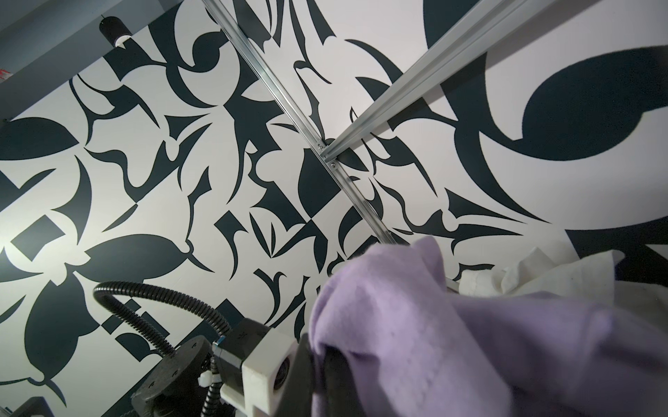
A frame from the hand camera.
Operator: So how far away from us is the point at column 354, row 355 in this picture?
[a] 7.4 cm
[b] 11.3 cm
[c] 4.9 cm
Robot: a
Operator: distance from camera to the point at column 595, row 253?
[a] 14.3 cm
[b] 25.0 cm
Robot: b
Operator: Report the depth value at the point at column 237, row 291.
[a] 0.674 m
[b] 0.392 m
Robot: a
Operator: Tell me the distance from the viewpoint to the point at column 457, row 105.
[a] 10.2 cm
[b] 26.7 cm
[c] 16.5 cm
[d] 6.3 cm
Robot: b
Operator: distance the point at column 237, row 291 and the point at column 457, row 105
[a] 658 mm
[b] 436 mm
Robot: a
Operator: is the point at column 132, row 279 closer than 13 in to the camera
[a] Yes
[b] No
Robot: b
